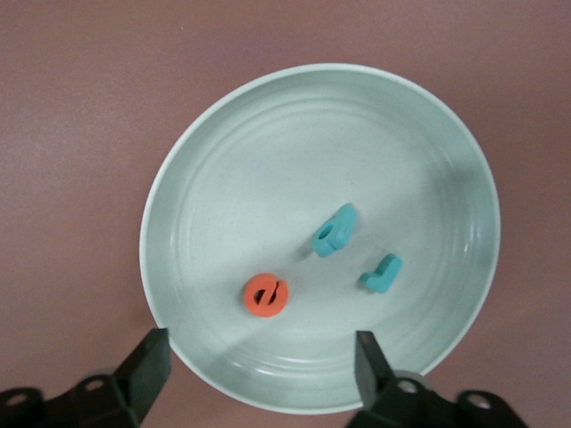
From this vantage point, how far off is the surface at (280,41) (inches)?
I'd say 7 in.
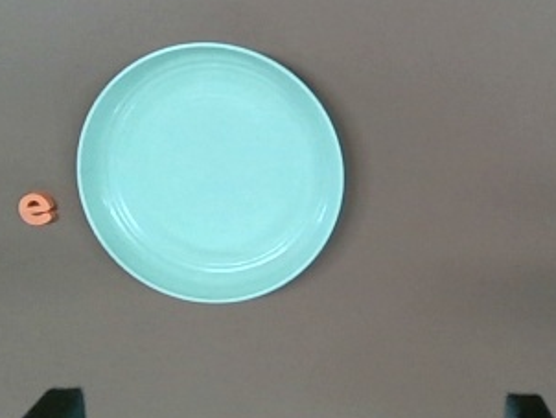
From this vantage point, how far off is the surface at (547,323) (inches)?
I'd say 22 in.
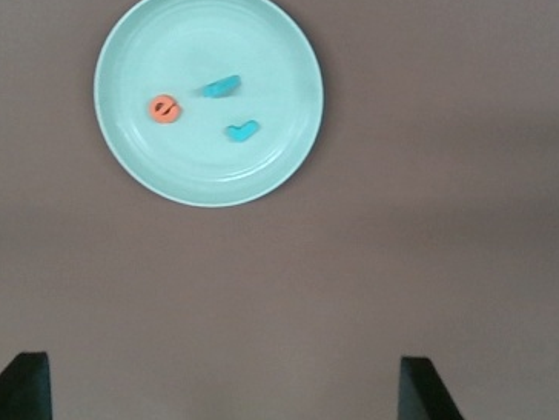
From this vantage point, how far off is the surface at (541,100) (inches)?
I'd say 21 in.
